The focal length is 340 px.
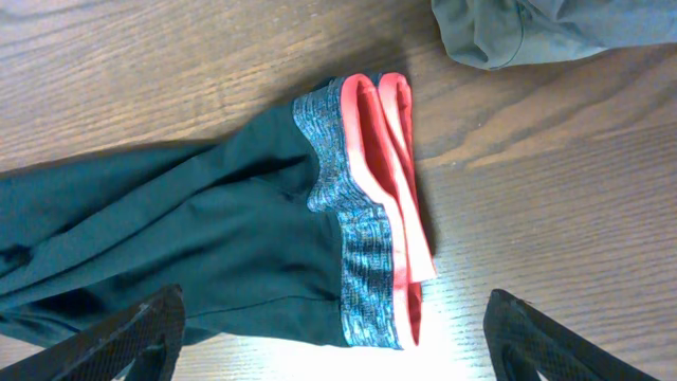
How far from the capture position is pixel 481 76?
0.747 ft

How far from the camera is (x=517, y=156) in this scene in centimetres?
22.7

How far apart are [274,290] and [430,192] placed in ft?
0.431

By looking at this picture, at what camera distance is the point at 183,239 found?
0.267 metres

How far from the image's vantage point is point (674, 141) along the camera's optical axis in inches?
8.13

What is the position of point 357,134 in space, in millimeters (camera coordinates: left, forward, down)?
(-11, 180, -28)

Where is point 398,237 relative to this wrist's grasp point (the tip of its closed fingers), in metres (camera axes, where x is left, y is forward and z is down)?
(-0.040, 0.120, -0.004)

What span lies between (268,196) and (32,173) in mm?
247

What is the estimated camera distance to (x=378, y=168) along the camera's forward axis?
0.204m

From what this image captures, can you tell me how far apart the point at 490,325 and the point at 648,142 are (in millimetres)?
202

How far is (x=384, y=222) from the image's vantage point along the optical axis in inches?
8.45

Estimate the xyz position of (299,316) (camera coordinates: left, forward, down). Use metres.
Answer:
(0.025, 0.244, 0.091)

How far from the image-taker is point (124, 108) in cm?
29.4

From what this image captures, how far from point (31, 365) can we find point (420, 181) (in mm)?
220

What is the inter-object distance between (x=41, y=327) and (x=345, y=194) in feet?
1.038

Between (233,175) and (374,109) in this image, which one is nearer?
(374,109)

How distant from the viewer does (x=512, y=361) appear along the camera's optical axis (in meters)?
0.083

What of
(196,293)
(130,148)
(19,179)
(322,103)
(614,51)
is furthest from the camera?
(19,179)

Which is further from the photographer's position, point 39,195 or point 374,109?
point 39,195

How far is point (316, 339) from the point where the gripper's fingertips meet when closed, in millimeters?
168

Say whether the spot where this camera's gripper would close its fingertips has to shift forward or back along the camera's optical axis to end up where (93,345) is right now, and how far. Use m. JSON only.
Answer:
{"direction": "back", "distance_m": 0.033}

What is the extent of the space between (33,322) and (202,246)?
189mm

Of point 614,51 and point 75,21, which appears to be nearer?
point 614,51

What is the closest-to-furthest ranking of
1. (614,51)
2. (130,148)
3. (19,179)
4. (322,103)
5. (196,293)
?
(322,103), (614,51), (196,293), (130,148), (19,179)

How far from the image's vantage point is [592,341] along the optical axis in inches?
8.93

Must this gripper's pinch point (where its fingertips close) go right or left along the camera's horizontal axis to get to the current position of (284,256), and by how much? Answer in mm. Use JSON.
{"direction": "left", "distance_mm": 37}

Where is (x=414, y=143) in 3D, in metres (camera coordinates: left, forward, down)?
(-0.055, 0.242, -0.032)
